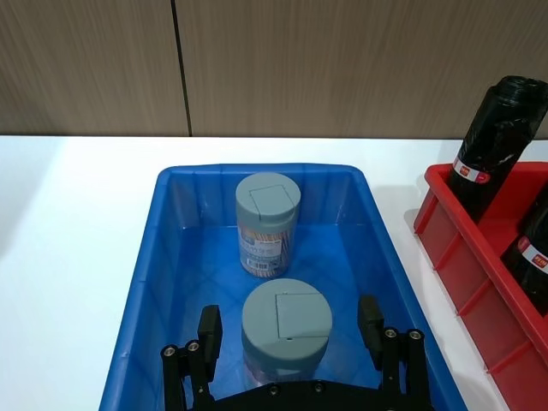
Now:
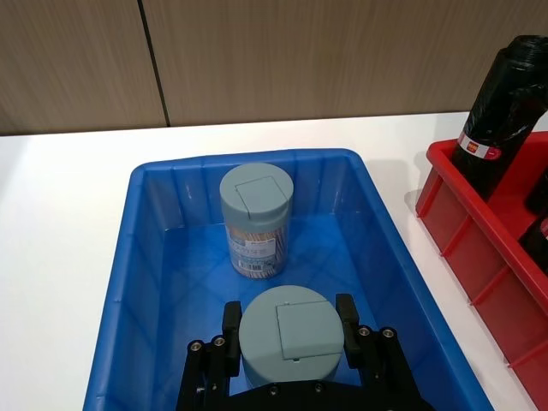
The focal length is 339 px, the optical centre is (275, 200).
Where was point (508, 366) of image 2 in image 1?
[487, 372]
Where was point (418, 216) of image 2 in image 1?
[415, 232]
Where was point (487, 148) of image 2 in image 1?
[477, 172]
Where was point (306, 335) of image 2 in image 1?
[302, 317]
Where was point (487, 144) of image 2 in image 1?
[477, 169]
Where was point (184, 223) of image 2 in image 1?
[200, 223]
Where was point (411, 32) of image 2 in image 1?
[419, 63]
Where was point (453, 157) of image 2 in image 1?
[448, 180]
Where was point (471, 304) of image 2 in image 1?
[458, 314]
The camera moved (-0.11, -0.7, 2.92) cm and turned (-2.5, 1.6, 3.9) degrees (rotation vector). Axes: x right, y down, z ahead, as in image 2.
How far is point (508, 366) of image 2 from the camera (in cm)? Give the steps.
Match in image 1: (487, 372)
Lens distortion: small
With the camera's turn undone = (487, 372) rotated by (2.5, -1.6, -3.9) degrees = (480, 337)
Disparity in y = 337 − 366 = -29 px
Pixels from centre = 337 − 200 = 137 px
Depth = (focal length × move down − pixels from centre × move ahead) ÷ disparity = (339 × (-0.7) − 137 × 2.92) ÷ (-29) = (-237.3 − 400.04) ÷ (-29) = -637.34 ÷ (-29) = 22.0 cm
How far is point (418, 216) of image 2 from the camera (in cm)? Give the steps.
Match in image 1: (415, 232)
Lens distortion: small
With the camera's turn undone = (415, 232) rotated by (2.5, -1.6, -3.9) degrees = (405, 208)
Disparity in x = 405 − 418 = -13 px
Pixels from centre = 405 − 275 = 130 px
Depth = (focal length × move right − pixels from centre × move ahead) ÷ disparity = (339 × (-0.11) − 130 × 2.92) ÷ (-13) = (-37.29 − 379.6) ÷ (-13) = -416.89 ÷ (-13) = 32.1 cm
